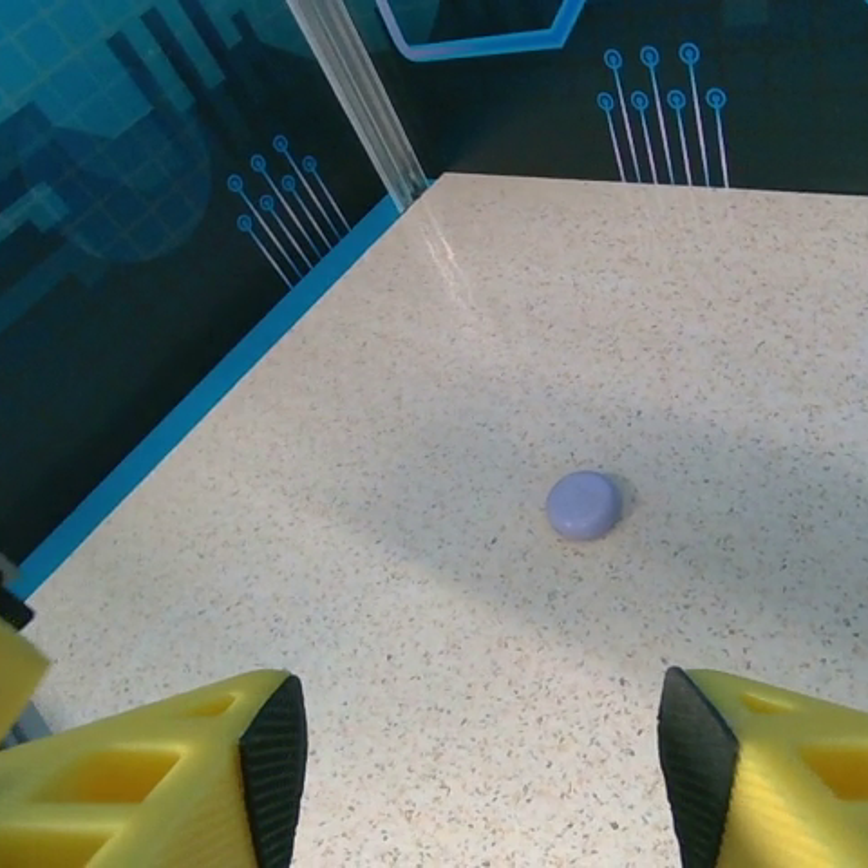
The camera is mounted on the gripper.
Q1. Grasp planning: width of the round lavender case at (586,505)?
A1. 5.1 cm

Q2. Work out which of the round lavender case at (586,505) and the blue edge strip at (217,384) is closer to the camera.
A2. the round lavender case

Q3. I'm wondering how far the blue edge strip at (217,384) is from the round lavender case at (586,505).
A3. 49.3 cm

